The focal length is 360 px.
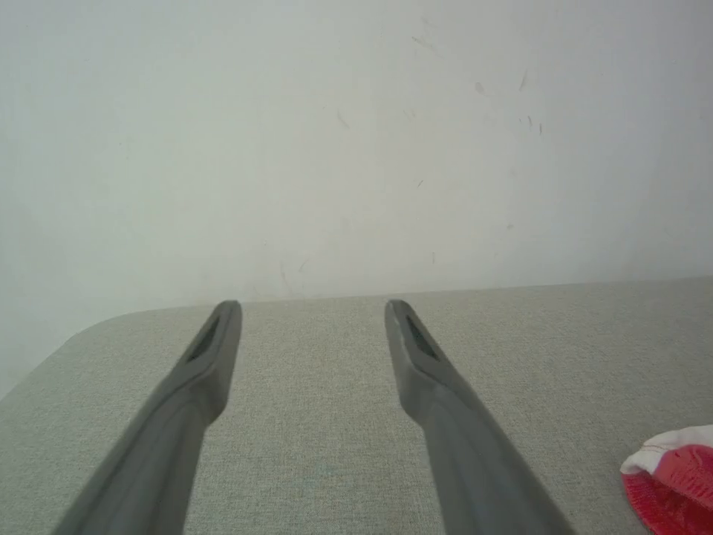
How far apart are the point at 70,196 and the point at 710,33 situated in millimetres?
1040

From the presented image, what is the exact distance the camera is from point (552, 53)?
554mm

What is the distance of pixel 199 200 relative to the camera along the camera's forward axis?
23.99 inches

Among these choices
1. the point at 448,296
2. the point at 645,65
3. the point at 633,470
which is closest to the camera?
the point at 633,470

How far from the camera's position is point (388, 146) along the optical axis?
592 millimetres

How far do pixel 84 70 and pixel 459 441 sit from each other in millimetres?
719

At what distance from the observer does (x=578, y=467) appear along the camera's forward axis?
0.776 ft

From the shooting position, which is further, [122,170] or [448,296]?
[122,170]

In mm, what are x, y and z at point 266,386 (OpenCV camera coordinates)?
(-83, 109, 324)

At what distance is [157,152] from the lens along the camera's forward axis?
577mm

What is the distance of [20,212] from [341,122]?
23.50 inches

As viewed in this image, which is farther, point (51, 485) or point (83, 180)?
point (83, 180)

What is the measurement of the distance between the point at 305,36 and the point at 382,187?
248 mm

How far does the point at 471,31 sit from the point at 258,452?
1.965 feet

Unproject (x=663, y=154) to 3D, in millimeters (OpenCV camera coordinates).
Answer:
(492, -182, 613)

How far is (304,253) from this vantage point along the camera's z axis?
0.655 m

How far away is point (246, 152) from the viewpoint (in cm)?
58.6

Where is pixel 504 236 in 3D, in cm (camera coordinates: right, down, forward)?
(25.5, -5.3, 65.8)

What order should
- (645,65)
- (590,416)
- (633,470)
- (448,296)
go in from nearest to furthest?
1. (633,470)
2. (590,416)
3. (448,296)
4. (645,65)

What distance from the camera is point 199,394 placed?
7.4 cm

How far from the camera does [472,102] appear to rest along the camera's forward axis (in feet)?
1.886

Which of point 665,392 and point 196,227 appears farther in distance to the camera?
point 196,227

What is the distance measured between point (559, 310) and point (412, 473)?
0.289m
